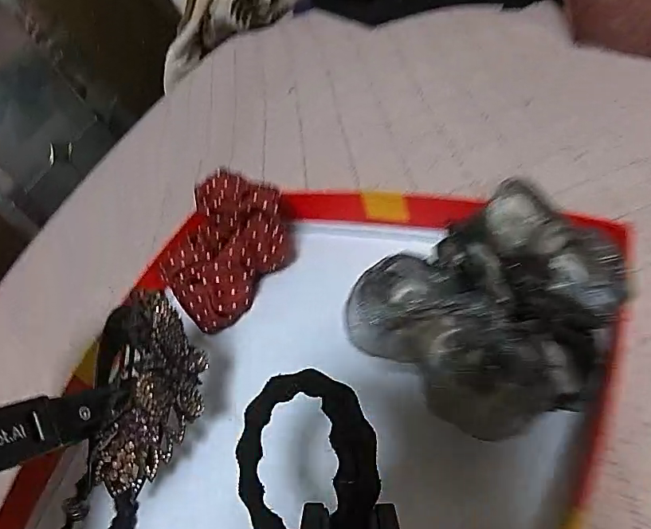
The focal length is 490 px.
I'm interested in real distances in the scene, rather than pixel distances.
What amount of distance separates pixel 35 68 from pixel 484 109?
2.920 feet

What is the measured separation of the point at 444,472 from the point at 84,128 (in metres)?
1.01

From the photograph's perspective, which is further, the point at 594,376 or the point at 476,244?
the point at 476,244

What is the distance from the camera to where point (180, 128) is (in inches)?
21.46

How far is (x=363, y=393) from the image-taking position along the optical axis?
19.9cm

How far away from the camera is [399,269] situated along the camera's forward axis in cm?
17.1

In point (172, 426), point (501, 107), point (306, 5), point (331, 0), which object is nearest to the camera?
point (172, 426)

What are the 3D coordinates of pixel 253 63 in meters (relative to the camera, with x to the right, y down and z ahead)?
(-0.088, -0.257, 0.575)

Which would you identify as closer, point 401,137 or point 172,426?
point 172,426

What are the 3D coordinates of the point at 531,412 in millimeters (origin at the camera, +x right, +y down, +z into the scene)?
(66, 45, 142)

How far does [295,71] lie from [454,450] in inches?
17.37

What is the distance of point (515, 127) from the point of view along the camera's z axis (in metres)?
0.31

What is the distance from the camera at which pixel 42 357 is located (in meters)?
0.35

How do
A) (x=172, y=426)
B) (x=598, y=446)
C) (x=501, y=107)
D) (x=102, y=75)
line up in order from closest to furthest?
(x=598, y=446)
(x=172, y=426)
(x=501, y=107)
(x=102, y=75)

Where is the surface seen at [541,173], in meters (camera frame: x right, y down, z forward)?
(0.125, -0.060, 0.269)

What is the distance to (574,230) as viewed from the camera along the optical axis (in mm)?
165

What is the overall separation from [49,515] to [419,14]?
21.52 inches

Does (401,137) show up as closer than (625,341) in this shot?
No

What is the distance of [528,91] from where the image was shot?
0.34m

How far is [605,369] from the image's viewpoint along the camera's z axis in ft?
0.48

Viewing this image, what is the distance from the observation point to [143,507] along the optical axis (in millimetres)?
200

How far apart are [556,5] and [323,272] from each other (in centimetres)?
42.7

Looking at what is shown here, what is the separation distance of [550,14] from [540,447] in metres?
0.46
